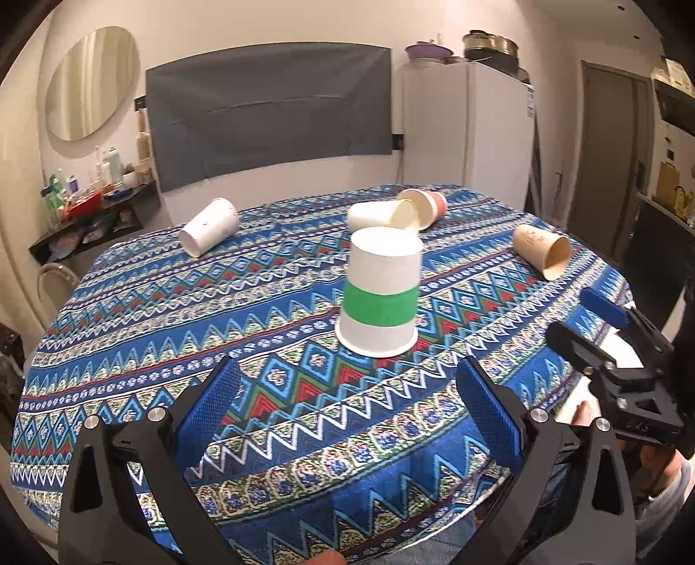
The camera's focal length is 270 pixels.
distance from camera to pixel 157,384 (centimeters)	18.5
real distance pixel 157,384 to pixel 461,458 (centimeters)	25.2
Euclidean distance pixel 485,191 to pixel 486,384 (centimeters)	113.3
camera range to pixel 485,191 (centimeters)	98.5
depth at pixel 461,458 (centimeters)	13.8
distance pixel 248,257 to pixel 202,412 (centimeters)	33.2
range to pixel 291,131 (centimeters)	104.9
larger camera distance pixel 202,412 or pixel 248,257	pixel 248,257
